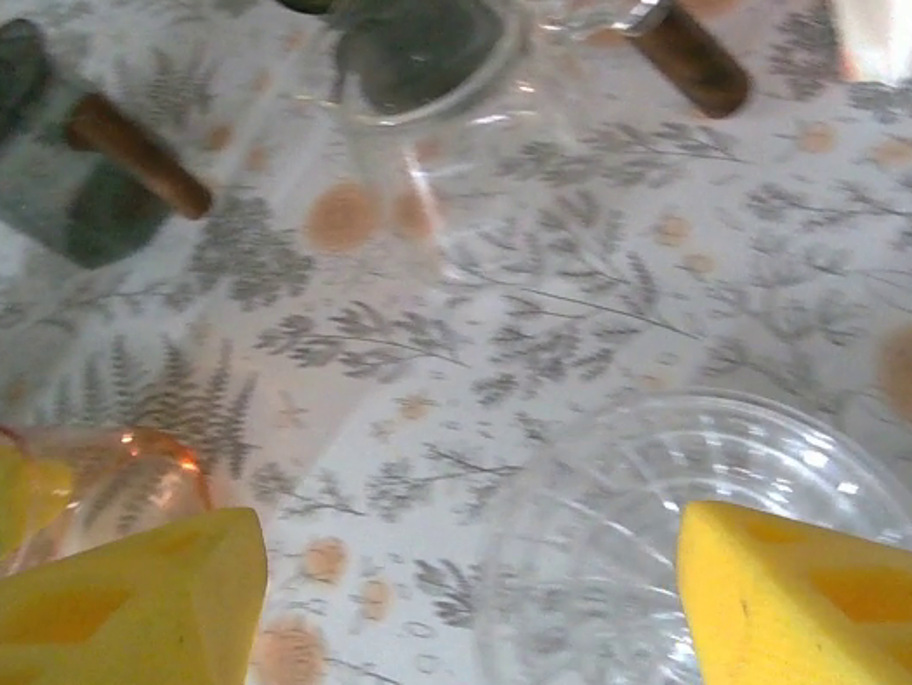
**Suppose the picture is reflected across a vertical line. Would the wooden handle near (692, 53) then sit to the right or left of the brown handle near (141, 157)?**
left

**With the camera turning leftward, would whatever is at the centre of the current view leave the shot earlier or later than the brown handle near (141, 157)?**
earlier

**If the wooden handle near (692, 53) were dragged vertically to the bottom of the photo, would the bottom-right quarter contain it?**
yes

